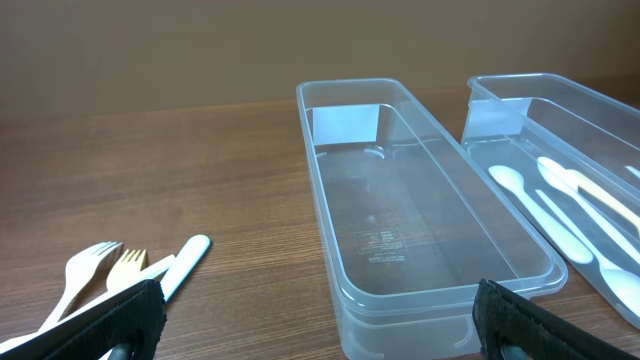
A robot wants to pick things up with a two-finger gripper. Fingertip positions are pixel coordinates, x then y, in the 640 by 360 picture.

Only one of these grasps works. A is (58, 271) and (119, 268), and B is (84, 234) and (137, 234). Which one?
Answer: A

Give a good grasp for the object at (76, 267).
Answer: [[56, 268], [113, 284]]

